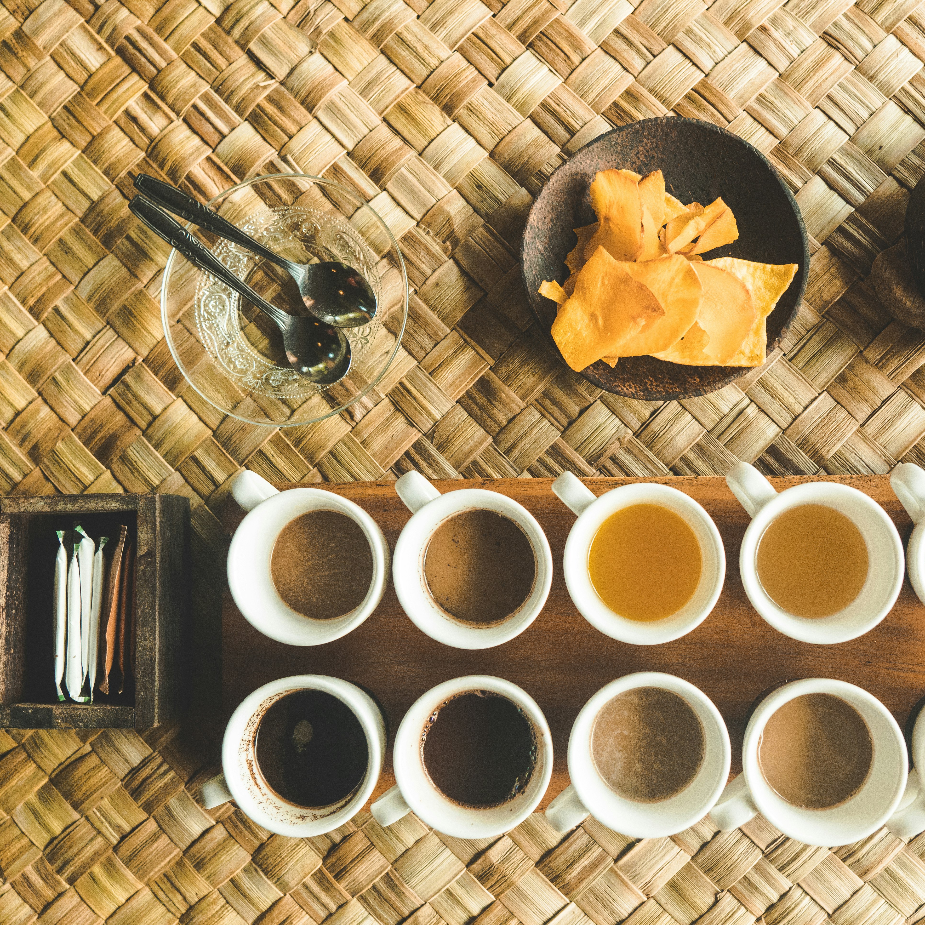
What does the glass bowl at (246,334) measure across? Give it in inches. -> 4.3 inches
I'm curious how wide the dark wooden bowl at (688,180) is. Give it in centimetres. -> 12.5 centimetres
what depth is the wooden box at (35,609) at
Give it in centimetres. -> 37.9 centimetres
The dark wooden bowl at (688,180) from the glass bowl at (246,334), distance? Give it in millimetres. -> 212 millimetres
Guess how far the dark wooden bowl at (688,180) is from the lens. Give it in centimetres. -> 40.9 centimetres
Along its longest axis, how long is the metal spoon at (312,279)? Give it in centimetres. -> 12.3 centimetres
